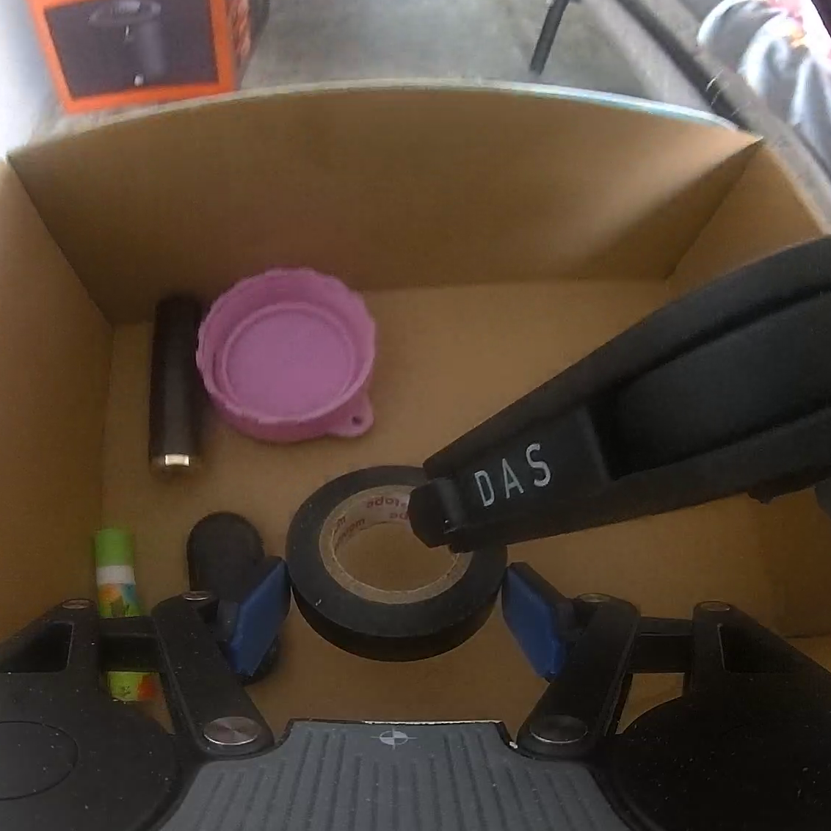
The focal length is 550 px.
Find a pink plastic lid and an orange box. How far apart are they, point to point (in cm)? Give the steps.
Pink plastic lid: at (285, 343), depth ≈ 22.7 cm
Orange box: at (147, 29), depth ≈ 75.2 cm
Difference across the image ≈ 86.5 cm
Depth difference = 75.2 - 22.7 = 52.5 cm
Total distance = sqrt(difference across the image^2 + depth difference^2) = sqrt(86.5^2 + 52.5^2) = 101.2 cm
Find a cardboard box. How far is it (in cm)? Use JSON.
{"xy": [506, 227], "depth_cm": 23.2}
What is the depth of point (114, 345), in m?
0.229
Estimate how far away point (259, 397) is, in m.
0.216
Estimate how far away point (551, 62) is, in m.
1.118
